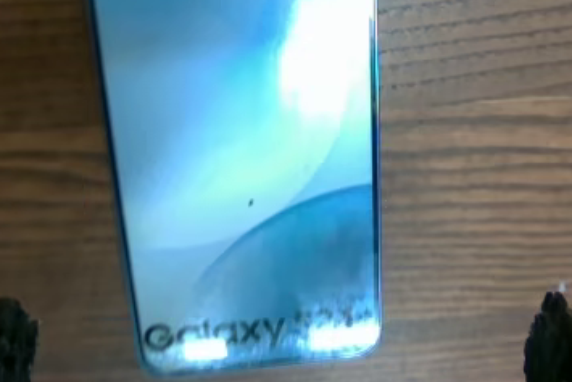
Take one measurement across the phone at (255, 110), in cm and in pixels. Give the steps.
Real size ≈ 7.5 cm
Edges: (107, 114), (378, 108)
Apparent size = √((378 − 107)² + (114 − 108)²) = 271 px
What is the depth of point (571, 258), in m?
0.178
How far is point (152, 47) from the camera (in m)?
0.137
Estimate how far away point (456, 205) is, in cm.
16.8
